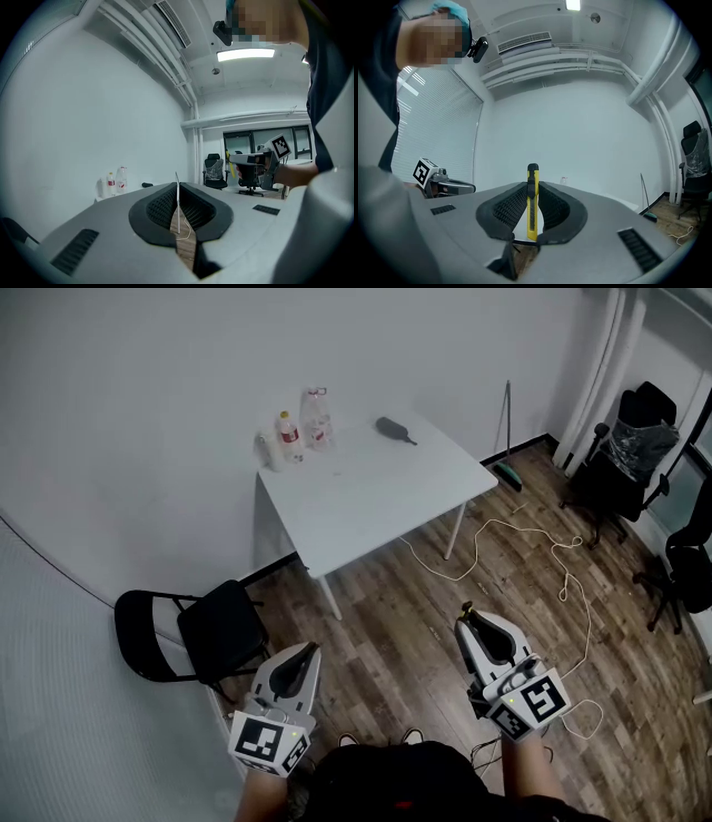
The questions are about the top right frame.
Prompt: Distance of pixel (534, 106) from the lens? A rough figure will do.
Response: 5 ft

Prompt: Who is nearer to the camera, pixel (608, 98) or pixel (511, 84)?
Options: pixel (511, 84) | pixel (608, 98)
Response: pixel (608, 98)

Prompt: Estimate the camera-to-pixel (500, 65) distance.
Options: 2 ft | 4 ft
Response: 4 ft

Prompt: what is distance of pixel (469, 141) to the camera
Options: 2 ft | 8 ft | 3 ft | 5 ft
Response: 3 ft

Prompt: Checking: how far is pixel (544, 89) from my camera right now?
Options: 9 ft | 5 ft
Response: 5 ft

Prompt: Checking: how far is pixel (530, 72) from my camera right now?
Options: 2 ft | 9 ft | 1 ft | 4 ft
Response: 4 ft

